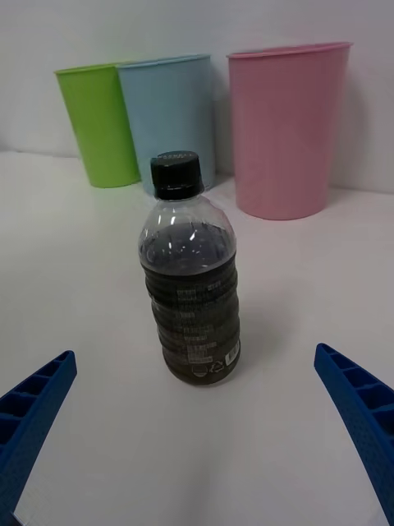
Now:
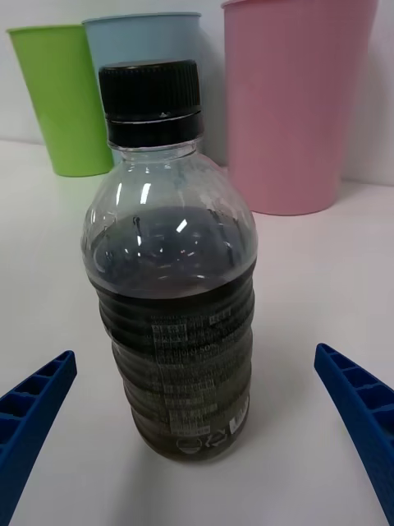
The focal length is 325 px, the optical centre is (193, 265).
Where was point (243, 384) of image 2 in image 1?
[232, 332]
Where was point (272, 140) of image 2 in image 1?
[268, 161]
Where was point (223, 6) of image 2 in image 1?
[228, 57]
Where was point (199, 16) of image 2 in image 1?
[209, 56]
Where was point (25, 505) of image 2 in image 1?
[99, 406]
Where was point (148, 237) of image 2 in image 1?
[174, 243]
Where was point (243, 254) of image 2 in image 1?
[225, 252]
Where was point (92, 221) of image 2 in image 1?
[146, 235]
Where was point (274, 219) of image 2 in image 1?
[272, 222]
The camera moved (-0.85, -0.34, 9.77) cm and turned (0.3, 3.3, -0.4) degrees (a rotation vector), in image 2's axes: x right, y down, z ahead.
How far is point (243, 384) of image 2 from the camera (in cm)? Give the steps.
Match in image 1: (232, 332)
Lens distortion: small
Corrected for the turn = (232, 332) rotated by (-0.3, -3.3, 0.4) degrees = (213, 334)
Shift in y = 334 - 384 = -50 px
Pixels from centre = 334 - 265 = 69 px
Depth = (focal length · move down - pixels from centre · move ahead) / shift = (325 · (-0.34) - 69 · 9.77) / (-50) = (-110.5 - 674.13) / (-50) = -784.63 / (-50) = 15.7 cm
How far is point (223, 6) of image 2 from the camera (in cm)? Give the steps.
Match in image 1: (228, 57)
Lens distortion: too large to triangulate
Depth ≈ 33.4 cm
